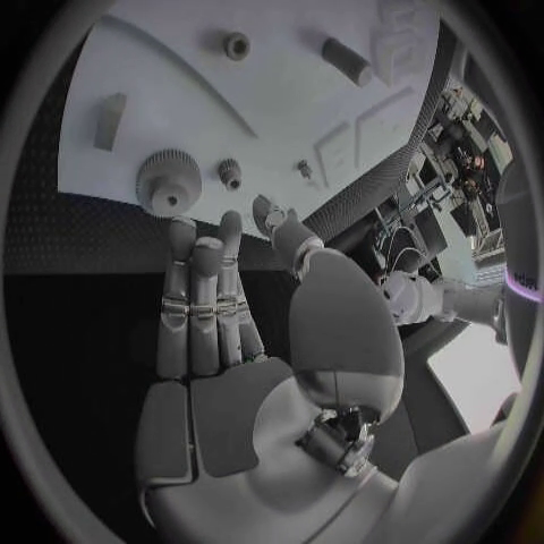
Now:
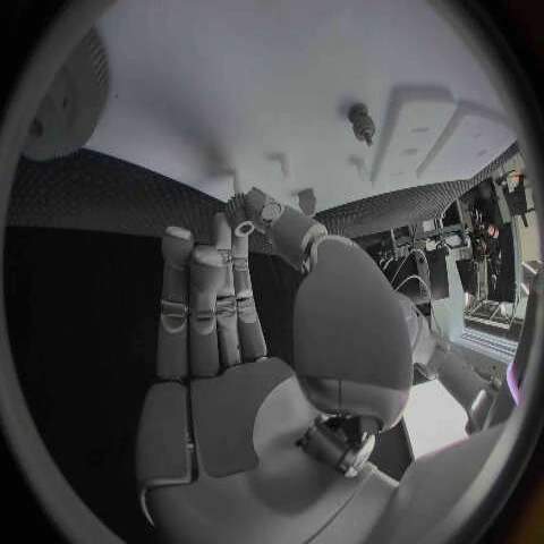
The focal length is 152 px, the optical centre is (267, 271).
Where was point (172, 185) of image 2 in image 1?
[214, 229]
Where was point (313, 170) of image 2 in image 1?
[289, 198]
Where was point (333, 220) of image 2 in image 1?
[316, 223]
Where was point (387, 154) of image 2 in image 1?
[327, 171]
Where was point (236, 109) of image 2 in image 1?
[248, 186]
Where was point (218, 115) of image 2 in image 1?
[241, 190]
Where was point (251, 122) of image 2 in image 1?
[255, 189]
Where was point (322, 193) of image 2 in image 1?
[300, 208]
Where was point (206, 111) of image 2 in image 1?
[236, 190]
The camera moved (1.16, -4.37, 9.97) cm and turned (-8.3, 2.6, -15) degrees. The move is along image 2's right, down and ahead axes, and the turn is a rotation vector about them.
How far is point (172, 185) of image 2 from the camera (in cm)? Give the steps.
In image 1: (214, 229)
Lens distortion: too large to triangulate
Estimated depth ~ 11.2 cm
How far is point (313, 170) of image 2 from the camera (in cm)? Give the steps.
In image 1: (289, 198)
Lens distortion: too large to triangulate
Estimated depth ~ 12.9 cm
